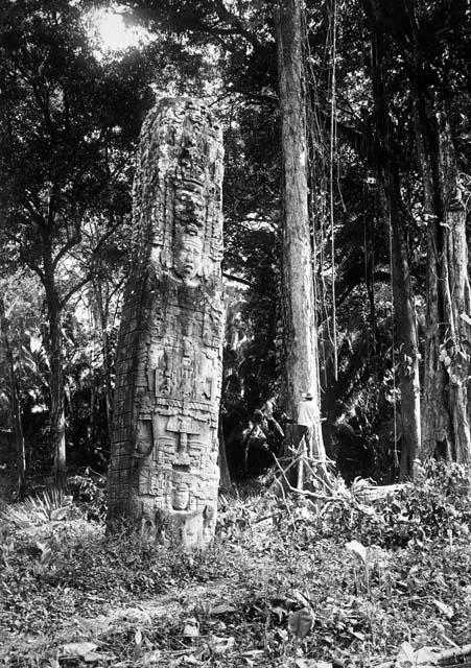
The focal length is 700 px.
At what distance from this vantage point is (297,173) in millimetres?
8391

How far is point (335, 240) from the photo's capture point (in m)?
13.6

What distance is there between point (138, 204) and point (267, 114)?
22.7 feet

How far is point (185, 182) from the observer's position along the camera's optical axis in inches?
266

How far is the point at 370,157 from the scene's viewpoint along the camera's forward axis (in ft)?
37.3

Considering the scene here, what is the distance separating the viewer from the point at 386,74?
11.5 metres

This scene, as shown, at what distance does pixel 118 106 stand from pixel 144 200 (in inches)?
295

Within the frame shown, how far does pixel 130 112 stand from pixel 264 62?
3.04 m

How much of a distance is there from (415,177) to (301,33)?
3.76 m

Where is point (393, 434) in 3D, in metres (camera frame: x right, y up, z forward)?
(3.65, -2.33, 16.14)

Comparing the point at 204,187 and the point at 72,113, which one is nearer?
the point at 204,187

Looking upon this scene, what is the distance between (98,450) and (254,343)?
16.6 ft

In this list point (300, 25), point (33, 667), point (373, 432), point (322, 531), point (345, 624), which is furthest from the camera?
point (373, 432)

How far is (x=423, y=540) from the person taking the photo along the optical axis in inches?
223

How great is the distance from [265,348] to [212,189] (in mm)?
8413

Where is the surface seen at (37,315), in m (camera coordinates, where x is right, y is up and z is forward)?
(-6.50, 0.60, 22.83)

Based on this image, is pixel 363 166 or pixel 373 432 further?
pixel 373 432

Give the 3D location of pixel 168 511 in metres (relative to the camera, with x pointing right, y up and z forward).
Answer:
(-0.57, -1.51, 5.90)

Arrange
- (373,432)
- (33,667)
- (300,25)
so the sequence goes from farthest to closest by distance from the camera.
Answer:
1. (373,432)
2. (300,25)
3. (33,667)

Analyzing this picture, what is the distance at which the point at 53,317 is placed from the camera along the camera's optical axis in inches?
561

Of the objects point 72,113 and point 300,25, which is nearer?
point 300,25

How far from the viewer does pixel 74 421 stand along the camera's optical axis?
67.1 ft

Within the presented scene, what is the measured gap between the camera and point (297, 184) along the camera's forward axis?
8.36 metres
